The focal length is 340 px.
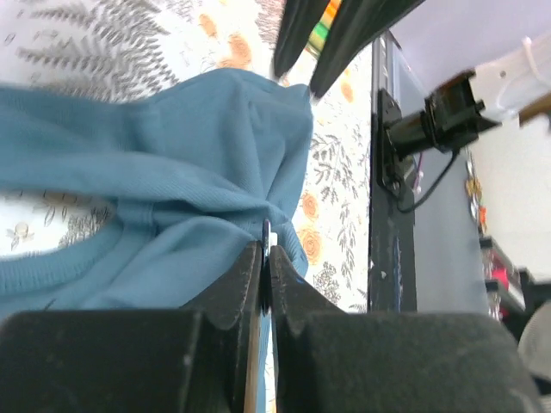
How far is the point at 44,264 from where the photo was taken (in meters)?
0.170

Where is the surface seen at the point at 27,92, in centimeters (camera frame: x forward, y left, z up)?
(18.6, 13.5, 6.5)

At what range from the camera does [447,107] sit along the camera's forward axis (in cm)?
44.6

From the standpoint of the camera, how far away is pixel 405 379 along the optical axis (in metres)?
0.030

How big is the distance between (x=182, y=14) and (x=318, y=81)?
8.59 inches

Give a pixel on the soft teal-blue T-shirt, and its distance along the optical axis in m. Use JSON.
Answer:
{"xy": [172, 164], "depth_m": 0.184}

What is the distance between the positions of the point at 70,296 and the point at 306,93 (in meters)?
0.281

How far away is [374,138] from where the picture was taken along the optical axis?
512 millimetres

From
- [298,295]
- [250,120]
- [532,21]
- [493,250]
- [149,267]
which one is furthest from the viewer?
[493,250]

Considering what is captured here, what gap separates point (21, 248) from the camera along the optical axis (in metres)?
0.168

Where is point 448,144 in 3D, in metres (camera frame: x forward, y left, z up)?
(0.467, -0.251, 0.090)

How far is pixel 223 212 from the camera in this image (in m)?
0.190

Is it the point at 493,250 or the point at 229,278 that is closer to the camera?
the point at 229,278

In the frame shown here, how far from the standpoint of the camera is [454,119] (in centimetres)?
43.7

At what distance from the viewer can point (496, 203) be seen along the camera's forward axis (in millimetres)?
2304

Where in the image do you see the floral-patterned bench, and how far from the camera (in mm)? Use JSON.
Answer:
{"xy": [337, 181], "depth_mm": 404}

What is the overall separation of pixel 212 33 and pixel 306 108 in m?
0.112

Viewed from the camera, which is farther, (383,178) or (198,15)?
(383,178)

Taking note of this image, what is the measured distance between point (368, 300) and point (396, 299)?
0.238 ft

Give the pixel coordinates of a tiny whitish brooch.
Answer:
(267, 231)
